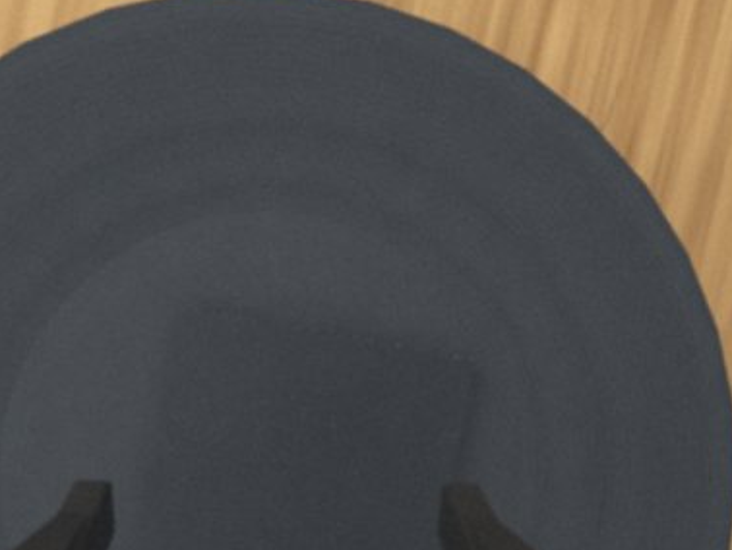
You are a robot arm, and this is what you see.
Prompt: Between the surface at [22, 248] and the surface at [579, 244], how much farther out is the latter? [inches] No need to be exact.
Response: 1 inch

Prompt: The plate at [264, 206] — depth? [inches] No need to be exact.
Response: 7 inches

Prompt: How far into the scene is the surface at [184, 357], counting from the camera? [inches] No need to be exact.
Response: 7 inches

